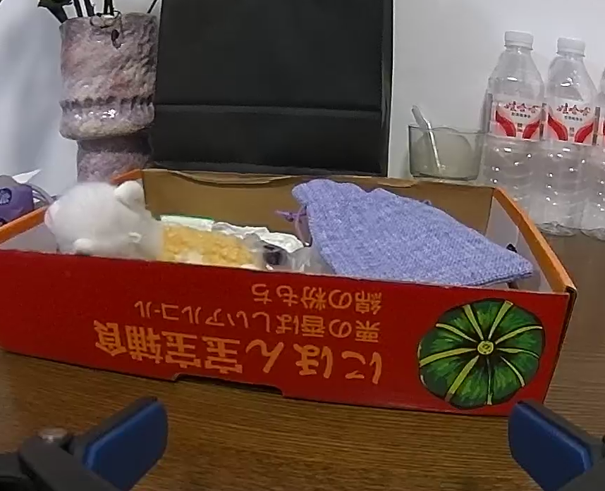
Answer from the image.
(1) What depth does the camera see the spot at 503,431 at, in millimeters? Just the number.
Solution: 230
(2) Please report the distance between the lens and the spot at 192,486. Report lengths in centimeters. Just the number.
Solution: 19.9
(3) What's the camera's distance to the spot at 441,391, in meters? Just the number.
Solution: 0.241
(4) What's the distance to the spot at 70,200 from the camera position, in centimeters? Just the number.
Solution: 26.7
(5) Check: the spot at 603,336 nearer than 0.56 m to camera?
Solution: yes
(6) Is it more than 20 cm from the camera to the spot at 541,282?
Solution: yes
